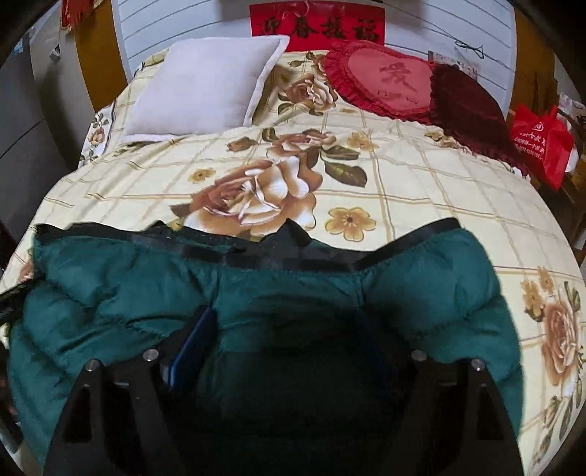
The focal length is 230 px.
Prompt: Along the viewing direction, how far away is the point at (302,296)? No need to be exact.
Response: approximately 5 in

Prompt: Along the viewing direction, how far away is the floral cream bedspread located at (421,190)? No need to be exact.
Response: approximately 10 in

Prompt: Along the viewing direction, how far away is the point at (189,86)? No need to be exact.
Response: approximately 16 in

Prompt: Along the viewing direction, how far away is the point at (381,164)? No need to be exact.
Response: approximately 12 in

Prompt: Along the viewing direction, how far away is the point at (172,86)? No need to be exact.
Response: approximately 16 in

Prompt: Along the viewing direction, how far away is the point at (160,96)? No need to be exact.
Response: approximately 17 in

